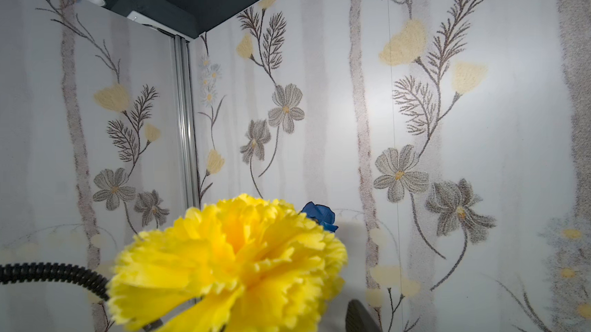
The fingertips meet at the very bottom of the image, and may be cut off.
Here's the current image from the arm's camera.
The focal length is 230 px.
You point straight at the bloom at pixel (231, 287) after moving 16 millimeters left and 29 millimeters up.
